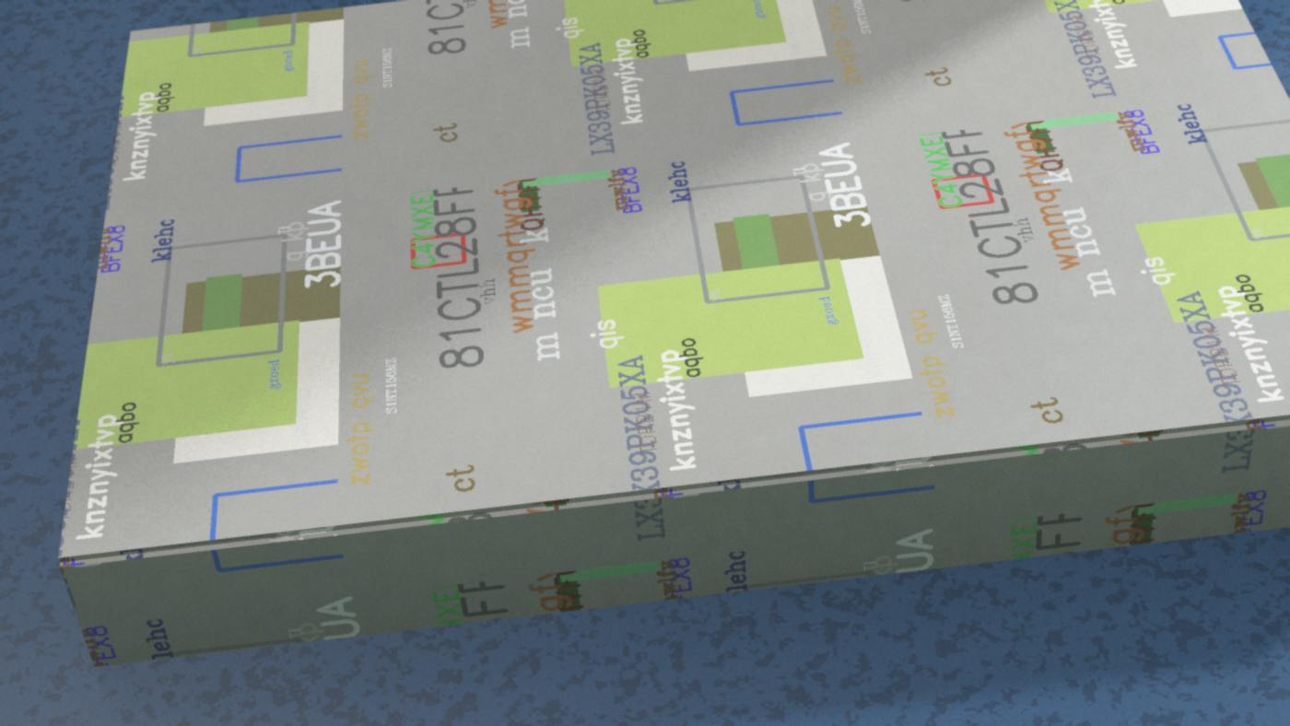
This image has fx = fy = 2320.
### When you look at this photo, can you tell me which of the two, the spot at pixel (79,181) or the spot at pixel (606,581), is positioned farther away from the camera that took it?
1: the spot at pixel (606,581) 2: the spot at pixel (79,181)
2

### When you look at this photo, can you tell me which of the two, the spot at pixel (401,604) or the spot at pixel (639,34), is positioned farther away from the camera that took it?
1: the spot at pixel (639,34) 2: the spot at pixel (401,604)
1

### When you look at this photo, can you tell me which of the two, the spot at pixel (164,121) or the spot at pixel (516,568), is positioned farther away from the camera that took it?
1: the spot at pixel (164,121) 2: the spot at pixel (516,568)
1

